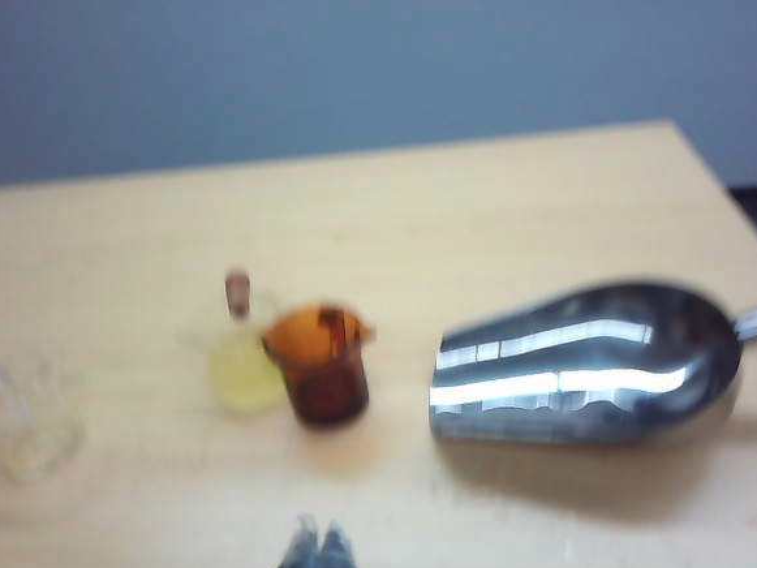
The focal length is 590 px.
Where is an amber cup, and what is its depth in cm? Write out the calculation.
Location: (313, 341)
Opposite edges: (303, 307), (354, 415)
Size in pixels = sqrt((354 - 303)^2 + (415 - 307)^2) = 119 px
True size: about 7.4 cm
Distance = focal length * true size / size in pixels = 590 * 7.4 / 119 = 36.7 cm
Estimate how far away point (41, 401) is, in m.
0.422
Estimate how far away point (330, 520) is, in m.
0.313
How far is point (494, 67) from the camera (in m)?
1.552
